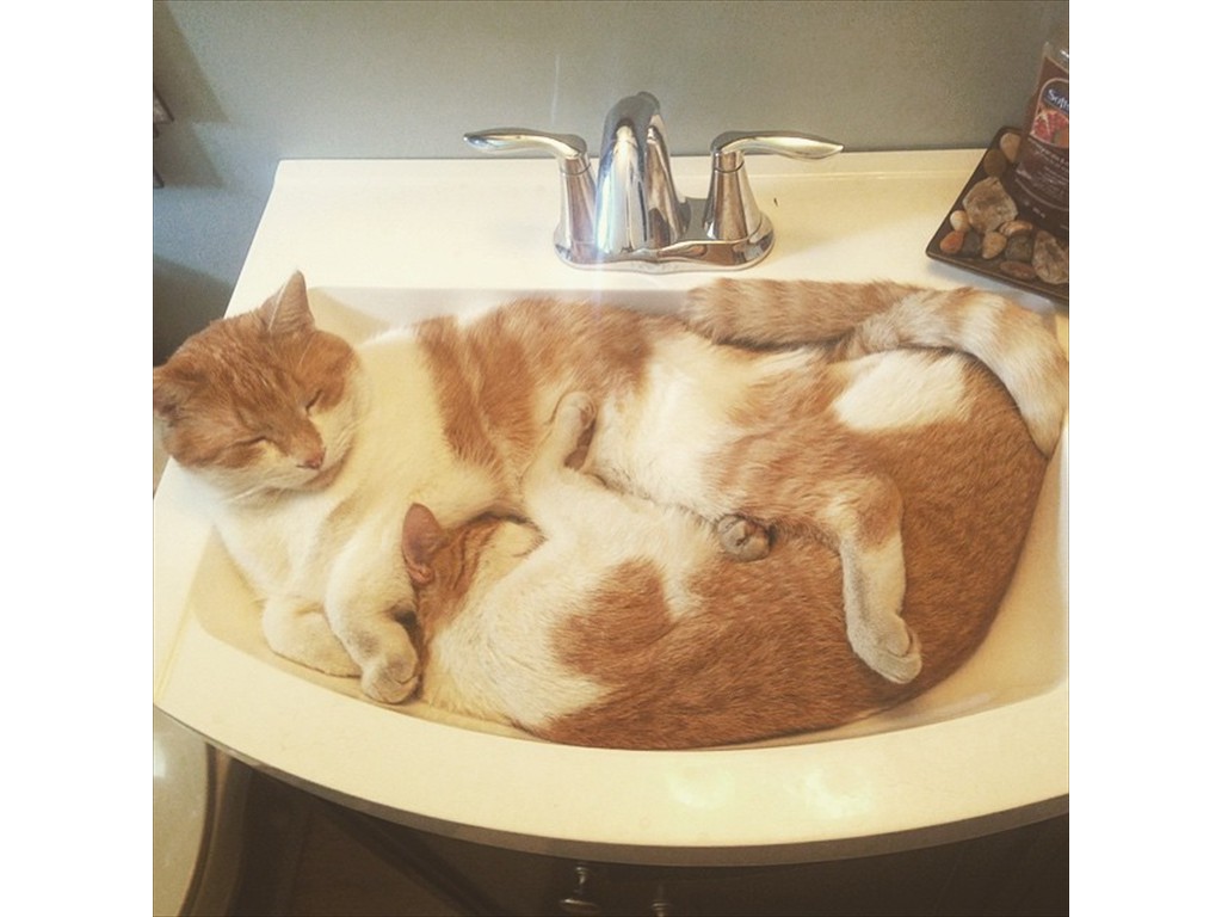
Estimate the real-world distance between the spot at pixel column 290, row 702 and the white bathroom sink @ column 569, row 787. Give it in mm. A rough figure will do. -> The distance is about 173 millimeters.
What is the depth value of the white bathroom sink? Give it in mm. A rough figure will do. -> 761 millimeters from the camera.
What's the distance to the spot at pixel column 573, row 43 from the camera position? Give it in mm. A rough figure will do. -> Roughly 932 millimeters from the viewpoint.
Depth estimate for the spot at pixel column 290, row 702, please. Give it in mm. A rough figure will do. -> Approximately 802 millimeters.
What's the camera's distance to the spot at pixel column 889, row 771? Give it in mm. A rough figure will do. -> Approximately 751 millimeters.
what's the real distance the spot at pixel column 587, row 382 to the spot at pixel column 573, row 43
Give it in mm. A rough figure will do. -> It's about 232 millimeters.
